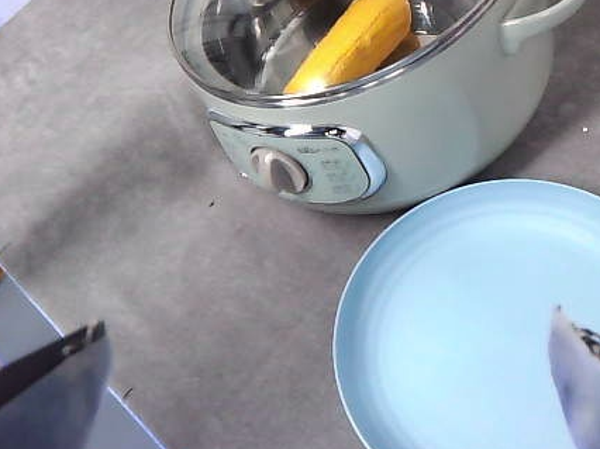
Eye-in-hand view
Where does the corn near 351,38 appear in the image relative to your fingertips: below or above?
above

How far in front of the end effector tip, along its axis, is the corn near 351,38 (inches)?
13.2 inches

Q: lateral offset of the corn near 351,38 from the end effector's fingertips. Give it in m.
right 0.012 metres

